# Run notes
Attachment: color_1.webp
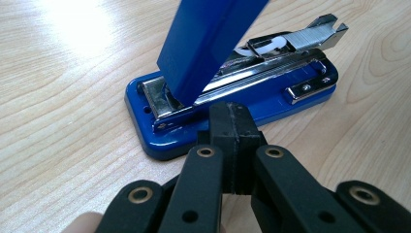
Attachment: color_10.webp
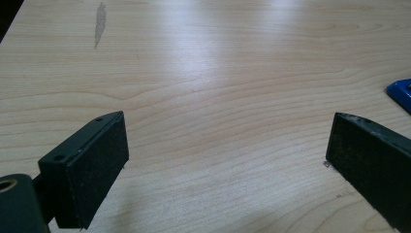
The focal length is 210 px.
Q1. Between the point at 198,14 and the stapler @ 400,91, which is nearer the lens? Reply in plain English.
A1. The stapler @ 400,91 is closer to the camera.

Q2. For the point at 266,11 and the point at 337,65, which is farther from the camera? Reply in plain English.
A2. The point at 266,11 is further away.

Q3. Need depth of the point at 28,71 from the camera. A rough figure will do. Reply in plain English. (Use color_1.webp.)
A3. The camera is 12 centimetres from the point at 28,71.

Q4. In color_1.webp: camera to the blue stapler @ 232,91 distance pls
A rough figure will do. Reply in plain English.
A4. 11 centimetres or so.

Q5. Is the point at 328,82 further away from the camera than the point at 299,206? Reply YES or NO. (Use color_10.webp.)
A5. YES

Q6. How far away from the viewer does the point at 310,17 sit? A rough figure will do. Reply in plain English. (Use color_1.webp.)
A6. I'd say 20 centimetres.

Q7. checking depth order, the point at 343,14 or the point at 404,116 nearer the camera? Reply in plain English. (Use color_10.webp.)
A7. The point at 404,116 is closer.

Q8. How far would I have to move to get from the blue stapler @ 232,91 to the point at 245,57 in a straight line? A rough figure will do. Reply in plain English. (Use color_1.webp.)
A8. About 2 centimetres.

